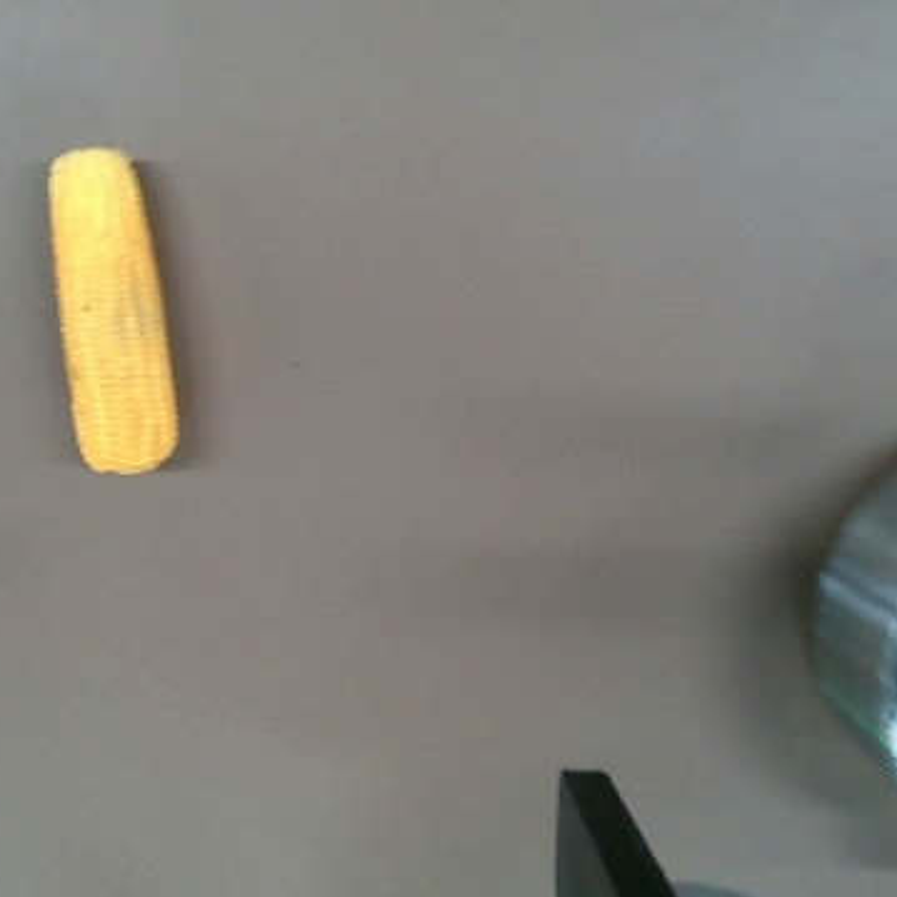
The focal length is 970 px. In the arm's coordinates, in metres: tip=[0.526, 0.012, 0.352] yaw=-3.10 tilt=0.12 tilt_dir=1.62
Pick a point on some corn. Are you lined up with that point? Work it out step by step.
Corn: at (103, 261)
Going straight down, the gripper lands at: (317, 395)
Error right in the image ≈ -0.096 m
Error up in the image ≈ 0.074 m
Image right, in the arm's axes = (cos(yaw), sin(yaw)) = (cos(-3.10), sin(-3.10)) = (-0.999, -0.042)
Image up, in the arm's axes = (-sin(yaw), cos(yaw)) = (0.042, -0.999)
Move = error right · image right + error up · image up = -0.096 · (-0.999, -0.042) + 0.074 · (0.042, -0.999) = (0.099, -0.070) m
Goal = tip + move = (0.526, 0.012) + (0.099, -0.070) = (0.625, -0.058) m
Length of the move = √(0.099² + (-0.070)²) = 0.121 m
Lined up (within 0.02 m)? 0.121 ≥ 0.02, so no
